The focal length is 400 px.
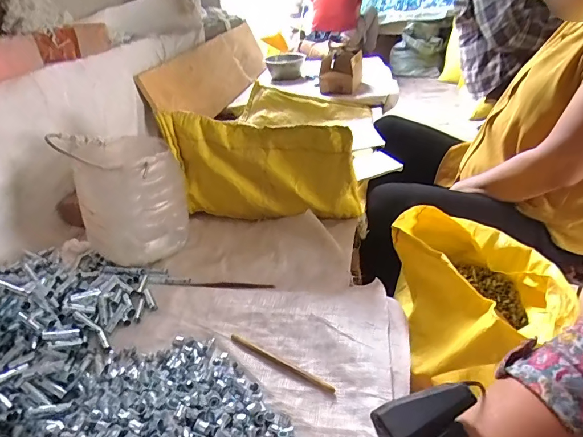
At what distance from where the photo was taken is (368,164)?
3.014 feet

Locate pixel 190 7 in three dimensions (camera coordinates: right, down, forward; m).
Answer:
(-0.259, -0.538, 1.027)

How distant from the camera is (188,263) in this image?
0.660m

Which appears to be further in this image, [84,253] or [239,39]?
[239,39]

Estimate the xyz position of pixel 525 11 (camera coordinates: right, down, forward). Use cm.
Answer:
(79.9, -70.6, 136.2)

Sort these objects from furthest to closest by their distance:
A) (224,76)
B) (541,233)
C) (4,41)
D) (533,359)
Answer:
(224,76) → (541,233) → (4,41) → (533,359)

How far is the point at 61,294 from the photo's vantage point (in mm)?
540

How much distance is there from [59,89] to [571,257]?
40.31 inches

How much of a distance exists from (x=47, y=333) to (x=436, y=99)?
229.4 cm

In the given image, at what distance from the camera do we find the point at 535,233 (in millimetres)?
803

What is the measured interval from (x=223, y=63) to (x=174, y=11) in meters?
0.220

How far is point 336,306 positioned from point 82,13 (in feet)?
2.639

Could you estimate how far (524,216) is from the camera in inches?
31.46

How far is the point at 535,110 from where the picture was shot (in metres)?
0.768

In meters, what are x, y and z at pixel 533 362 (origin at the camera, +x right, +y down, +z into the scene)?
(0.190, 0.113, 0.311)

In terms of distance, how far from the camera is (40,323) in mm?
472

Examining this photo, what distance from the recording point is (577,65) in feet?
2.324

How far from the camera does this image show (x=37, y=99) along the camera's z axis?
2.112ft

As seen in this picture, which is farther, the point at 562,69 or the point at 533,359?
the point at 562,69

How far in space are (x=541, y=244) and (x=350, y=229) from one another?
43.1cm

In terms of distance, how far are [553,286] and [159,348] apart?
510 mm

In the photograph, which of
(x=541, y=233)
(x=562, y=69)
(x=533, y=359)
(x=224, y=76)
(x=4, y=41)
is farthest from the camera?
(x=224, y=76)

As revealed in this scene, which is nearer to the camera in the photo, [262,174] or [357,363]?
[357,363]
